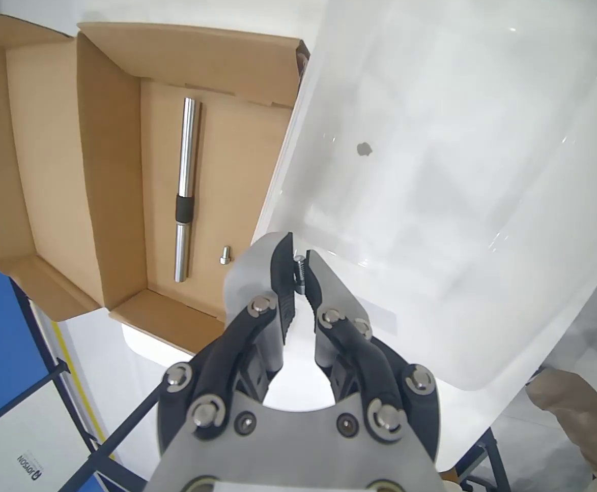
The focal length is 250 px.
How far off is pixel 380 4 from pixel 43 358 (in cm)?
285.4

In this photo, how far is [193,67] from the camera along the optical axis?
0.208 meters

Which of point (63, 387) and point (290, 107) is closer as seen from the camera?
point (290, 107)

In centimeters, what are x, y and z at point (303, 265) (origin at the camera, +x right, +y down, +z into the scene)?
(0.2, 1.0, 12.8)

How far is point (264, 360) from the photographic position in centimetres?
9.3

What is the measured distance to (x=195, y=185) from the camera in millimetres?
278

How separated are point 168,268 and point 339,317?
1.004ft

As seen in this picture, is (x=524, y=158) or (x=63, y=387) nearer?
(x=524, y=158)

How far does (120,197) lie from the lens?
28.4 centimetres

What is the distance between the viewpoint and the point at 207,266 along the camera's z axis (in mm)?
310

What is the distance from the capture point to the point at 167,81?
0.244m

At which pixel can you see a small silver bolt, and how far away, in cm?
(301,277), 12.7 cm

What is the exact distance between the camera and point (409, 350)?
274 mm

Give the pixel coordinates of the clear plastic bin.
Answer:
[445, 188]

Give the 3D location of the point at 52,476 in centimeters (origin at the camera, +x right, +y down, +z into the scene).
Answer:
(-225.6, 212.1, 173.0)

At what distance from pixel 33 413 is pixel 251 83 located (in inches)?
118.36

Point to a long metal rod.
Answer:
[185,188]

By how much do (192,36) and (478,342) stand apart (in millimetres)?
367

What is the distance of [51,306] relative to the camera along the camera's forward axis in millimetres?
271

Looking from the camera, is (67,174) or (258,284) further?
(67,174)
